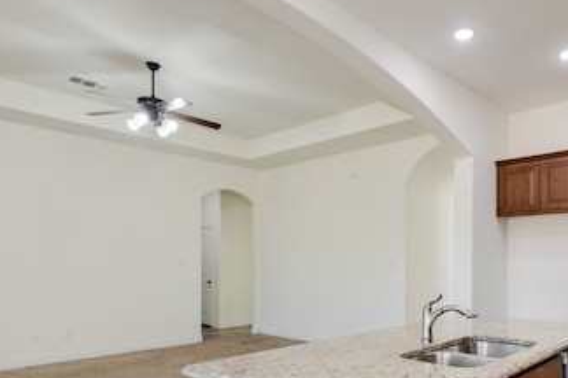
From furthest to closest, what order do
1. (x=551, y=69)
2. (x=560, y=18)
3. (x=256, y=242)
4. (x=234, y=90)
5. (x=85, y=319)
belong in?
(x=256, y=242) > (x=85, y=319) > (x=234, y=90) > (x=551, y=69) > (x=560, y=18)

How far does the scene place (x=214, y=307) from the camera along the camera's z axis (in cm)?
906

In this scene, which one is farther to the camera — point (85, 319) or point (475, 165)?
point (85, 319)

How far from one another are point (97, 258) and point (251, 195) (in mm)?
2524

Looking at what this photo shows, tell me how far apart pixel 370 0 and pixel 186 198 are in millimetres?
5031

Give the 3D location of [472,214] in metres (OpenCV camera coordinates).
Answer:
(1.86, 0.24, 4.33)

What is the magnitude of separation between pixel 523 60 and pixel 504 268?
84.9 inches

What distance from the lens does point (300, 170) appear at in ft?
25.1

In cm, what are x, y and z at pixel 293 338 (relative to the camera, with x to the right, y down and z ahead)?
(18, 240, 730)

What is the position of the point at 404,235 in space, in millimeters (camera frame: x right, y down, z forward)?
(1612, 615, 6000)

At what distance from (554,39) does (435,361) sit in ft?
8.87

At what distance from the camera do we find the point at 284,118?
20.9 ft

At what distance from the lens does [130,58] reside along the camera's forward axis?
15.9 feet

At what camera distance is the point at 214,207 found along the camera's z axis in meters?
9.55

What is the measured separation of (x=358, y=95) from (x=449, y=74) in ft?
4.25

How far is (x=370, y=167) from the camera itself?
652 cm

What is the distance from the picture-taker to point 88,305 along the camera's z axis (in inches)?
260

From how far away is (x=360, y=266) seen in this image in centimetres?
649

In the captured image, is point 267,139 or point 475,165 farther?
point 267,139

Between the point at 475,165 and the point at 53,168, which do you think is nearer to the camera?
the point at 475,165

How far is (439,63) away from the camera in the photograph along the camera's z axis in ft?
13.1

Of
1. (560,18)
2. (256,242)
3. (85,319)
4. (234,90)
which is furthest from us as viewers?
(256,242)

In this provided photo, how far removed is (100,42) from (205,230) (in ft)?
18.0
